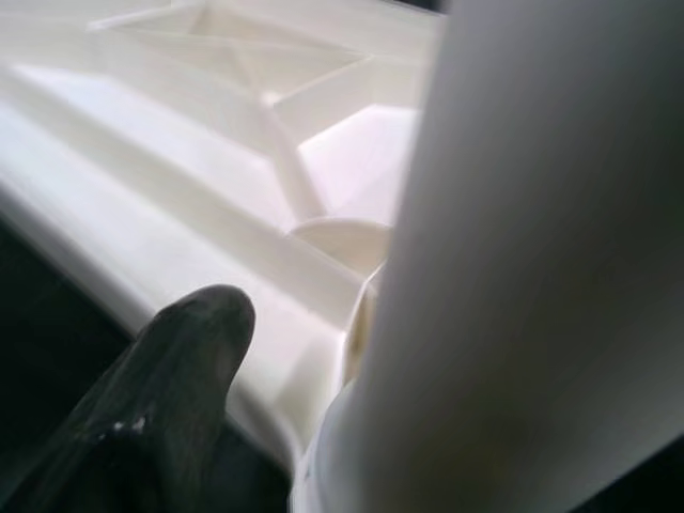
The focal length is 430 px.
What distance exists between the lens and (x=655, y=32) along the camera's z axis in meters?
0.08

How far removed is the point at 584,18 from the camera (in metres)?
0.09

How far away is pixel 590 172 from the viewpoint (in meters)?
0.10

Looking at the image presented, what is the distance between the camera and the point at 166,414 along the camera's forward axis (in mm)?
62

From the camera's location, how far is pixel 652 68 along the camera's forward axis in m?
0.08

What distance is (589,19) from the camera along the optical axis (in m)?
0.09

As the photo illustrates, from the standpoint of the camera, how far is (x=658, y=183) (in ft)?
0.32

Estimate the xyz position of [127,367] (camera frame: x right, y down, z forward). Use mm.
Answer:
(-33, 18, 66)

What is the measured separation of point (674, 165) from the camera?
3.29 inches

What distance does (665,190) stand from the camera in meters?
0.10
